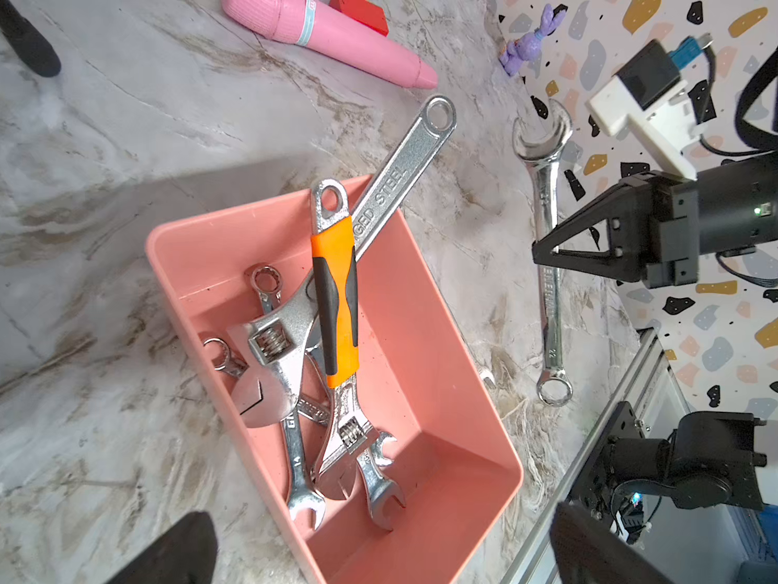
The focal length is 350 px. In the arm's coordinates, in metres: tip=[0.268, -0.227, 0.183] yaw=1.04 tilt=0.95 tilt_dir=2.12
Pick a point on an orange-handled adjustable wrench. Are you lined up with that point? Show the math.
Orange-handled adjustable wrench: pixel (334, 305)
Spot straight below the gripper: (282, 494)
Offset right in the image ≈ 0.025 m
Offset up in the image ≈ 0.097 m
Image right, in the arm's axes = (cos(yaw), sin(yaw)) = (cos(1.04), sin(1.04)) = (0.506, 0.862)
Image up, in the arm's axes = (-sin(yaw), cos(yaw)) = (-0.862, 0.506)
Move = offset right · image right + offset up · image up = 0.025 · (0.506, 0.862) + 0.097 · (-0.862, 0.506) = (-0.071, 0.071) m
Target = tip + move = (0.268, -0.227) + (-0.071, 0.071) = (0.197, -0.156) m
Distance to move = √((-0.071)² + 0.071²) = 0.100 m
Lined up (within 0.02 m)? 0.100 ≥ 0.02, so no
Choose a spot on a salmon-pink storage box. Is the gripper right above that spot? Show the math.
Salmon-pink storage box: pixel (431, 488)
Spot straight below the gripper: (282, 494)
Offset right in the image ≈ 0.147 m
Offset up in the image ≈ -0.009 m
Image right, in the arm's axes = (cos(yaw), sin(yaw)) = (cos(1.04), sin(1.04)) = (0.506, 0.862)
Image up, in the arm's axes = (-sin(yaw), cos(yaw)) = (-0.862, 0.506)
Move = offset right · image right + offset up · image up = 0.147 · (0.506, 0.862) + (-0.009) · (-0.862, 0.506) = (0.082, 0.122) m
Target = tip + move = (0.268, -0.227) + (0.082, 0.122) = (0.350, -0.105) m
Distance to move = √(0.082² + 0.122²) = 0.147 m
Lined up (within 0.02 m)? 0.147 ≥ 0.02, so no
